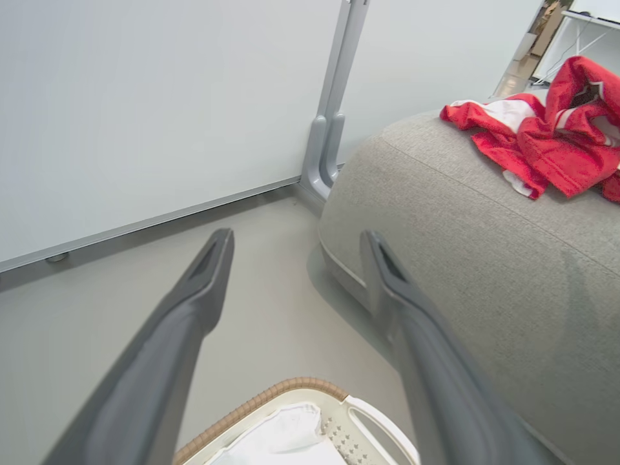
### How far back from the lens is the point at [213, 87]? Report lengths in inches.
19.9 inches

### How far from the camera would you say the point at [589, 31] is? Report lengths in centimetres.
290.5 centimetres

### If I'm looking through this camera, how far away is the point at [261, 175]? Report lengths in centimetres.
71.9 centimetres

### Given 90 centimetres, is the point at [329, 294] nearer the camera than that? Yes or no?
Yes

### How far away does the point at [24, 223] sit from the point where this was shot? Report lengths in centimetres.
42.6 centimetres

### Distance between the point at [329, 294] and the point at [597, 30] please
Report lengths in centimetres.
396.9 centimetres

